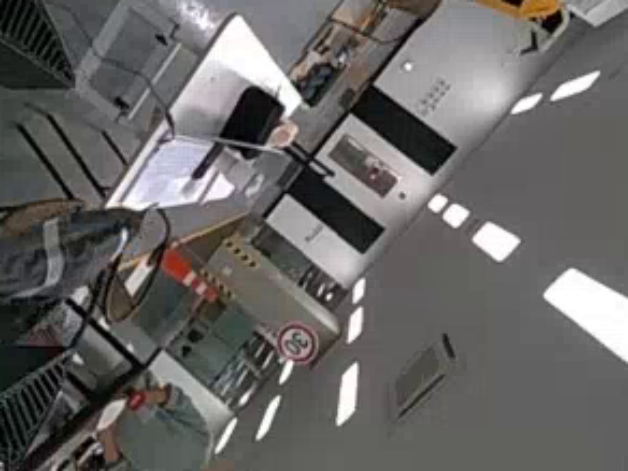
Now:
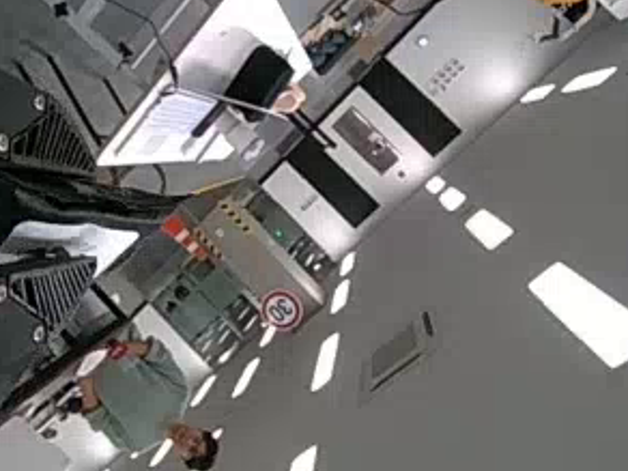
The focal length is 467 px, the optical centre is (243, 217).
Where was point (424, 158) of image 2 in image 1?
[423, 177]
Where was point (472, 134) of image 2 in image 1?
[467, 150]
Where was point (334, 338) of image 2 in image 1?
[354, 368]
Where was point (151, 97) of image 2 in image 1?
[150, 146]
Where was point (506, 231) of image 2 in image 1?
[513, 241]
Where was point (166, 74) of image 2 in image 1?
[163, 122]
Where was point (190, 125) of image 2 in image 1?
[189, 169]
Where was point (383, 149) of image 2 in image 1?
[381, 172]
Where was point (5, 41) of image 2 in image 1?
[7, 107]
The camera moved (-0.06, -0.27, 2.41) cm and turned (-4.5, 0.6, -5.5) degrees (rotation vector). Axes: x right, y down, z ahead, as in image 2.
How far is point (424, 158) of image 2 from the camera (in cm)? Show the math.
Same point in image 1: (423, 177)
Lens distortion: small
With the camera's turn undone = (423, 177) rotated by (4.5, -0.6, 5.5) degrees = (424, 157)
Parallax in y = 157 - 158 = -1 px, too small to triangulate
Estimated depth ≈ 913.4 cm
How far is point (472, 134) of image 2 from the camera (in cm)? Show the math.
Same point in image 1: (467, 150)
Lens distortion: small
With the camera's turn undone = (467, 150) rotated by (4.5, -0.6, 5.5) degrees = (471, 134)
Parallax in x = 471 - 472 = -1 px, too small to triangulate
Estimated depth ≈ 895.6 cm
